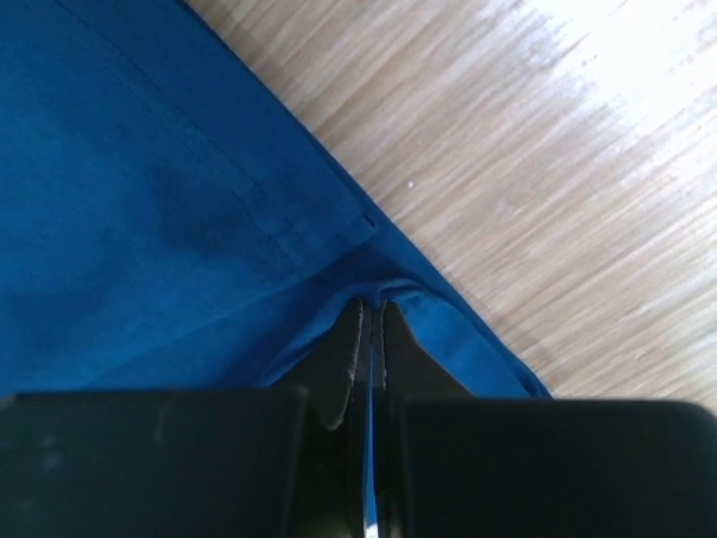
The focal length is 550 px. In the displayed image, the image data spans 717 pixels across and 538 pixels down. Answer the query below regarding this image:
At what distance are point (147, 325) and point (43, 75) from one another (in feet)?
0.234

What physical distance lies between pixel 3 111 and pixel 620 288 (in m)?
0.180

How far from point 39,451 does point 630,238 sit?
162mm

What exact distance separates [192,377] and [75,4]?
0.373ft

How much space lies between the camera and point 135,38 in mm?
125

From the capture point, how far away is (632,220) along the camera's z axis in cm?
15.6

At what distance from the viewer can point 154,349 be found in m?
0.174

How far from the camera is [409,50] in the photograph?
13.2 cm

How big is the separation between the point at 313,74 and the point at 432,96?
0.031 m

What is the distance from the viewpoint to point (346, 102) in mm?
139

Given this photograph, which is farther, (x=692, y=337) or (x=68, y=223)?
(x=692, y=337)

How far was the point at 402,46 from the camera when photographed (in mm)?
131

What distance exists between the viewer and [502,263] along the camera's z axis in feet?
0.541

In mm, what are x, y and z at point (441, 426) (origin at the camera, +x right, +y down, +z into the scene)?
(5, 10, 34)

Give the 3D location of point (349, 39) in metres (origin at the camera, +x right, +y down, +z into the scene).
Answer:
(-0.002, -0.056, 0.131)

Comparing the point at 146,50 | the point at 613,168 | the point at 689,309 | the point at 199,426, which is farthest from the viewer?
the point at 689,309

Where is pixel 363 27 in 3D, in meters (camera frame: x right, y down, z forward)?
(0.001, -0.058, 0.129)

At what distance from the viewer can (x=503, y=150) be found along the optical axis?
14.5 cm

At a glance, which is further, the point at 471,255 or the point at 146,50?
the point at 471,255

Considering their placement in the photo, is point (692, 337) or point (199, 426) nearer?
point (199, 426)

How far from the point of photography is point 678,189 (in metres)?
0.150

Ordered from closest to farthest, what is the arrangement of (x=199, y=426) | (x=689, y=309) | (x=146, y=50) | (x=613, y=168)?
1. (x=199, y=426)
2. (x=146, y=50)
3. (x=613, y=168)
4. (x=689, y=309)

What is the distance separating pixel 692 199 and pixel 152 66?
0.150 m
